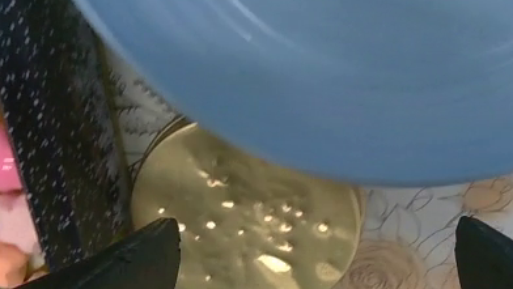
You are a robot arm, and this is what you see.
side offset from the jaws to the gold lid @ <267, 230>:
19 millimetres left
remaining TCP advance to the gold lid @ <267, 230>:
21 millimetres
